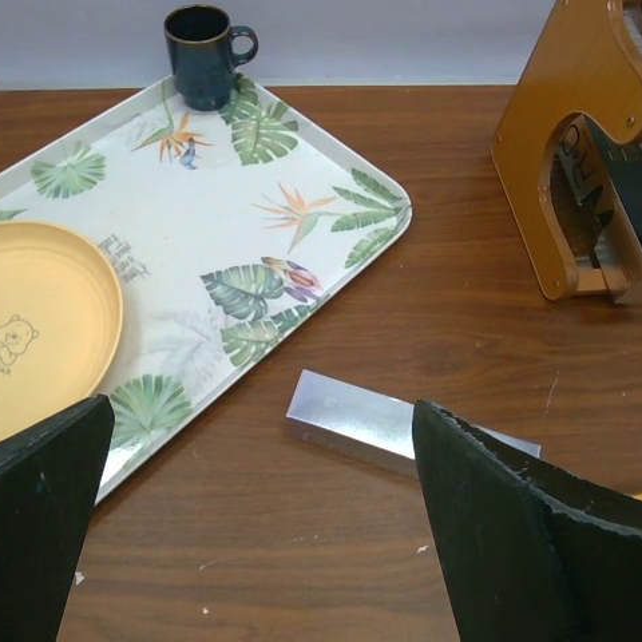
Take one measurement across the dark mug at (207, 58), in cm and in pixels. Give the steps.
Real span ≈ 7.8 cm
Opposite edges: (164, 34), (235, 75)
Apparent span = sqrt((235 - 164)^2 + (75 - 34)^2) = 82 px
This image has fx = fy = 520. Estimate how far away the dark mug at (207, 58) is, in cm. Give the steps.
Distance from the camera = focal length * real span / apparent span = 520 * 7.8 / 82 = 49.5 cm
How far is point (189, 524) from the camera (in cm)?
36.1
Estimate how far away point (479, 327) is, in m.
0.436
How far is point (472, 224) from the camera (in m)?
0.487
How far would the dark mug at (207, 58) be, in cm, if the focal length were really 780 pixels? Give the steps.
Distance from the camera = focal length * real span / apparent span = 780 * 7.8 / 82 = 74.2 cm
